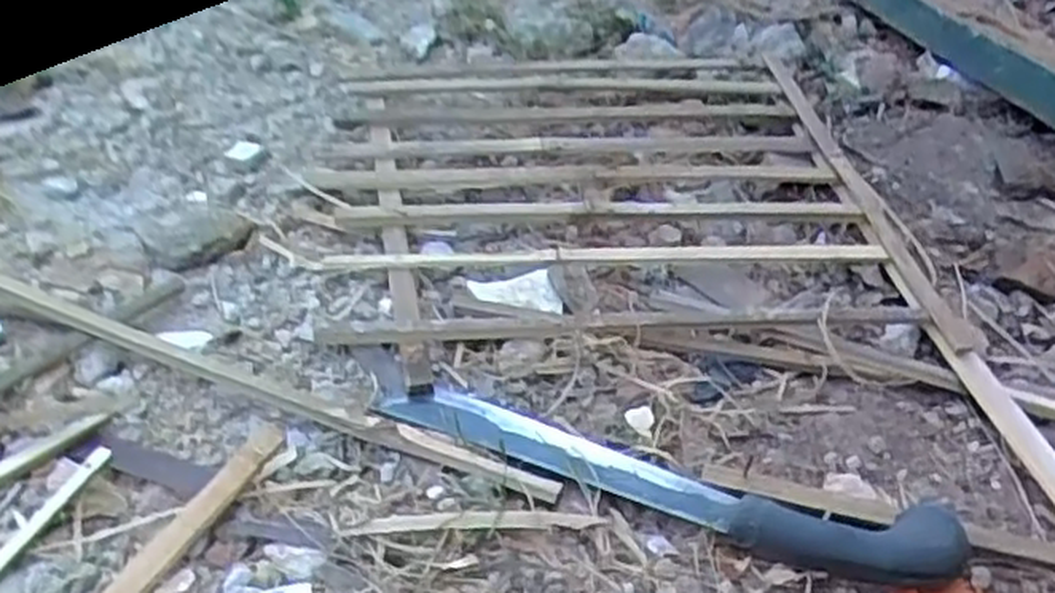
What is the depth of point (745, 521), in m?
0.601
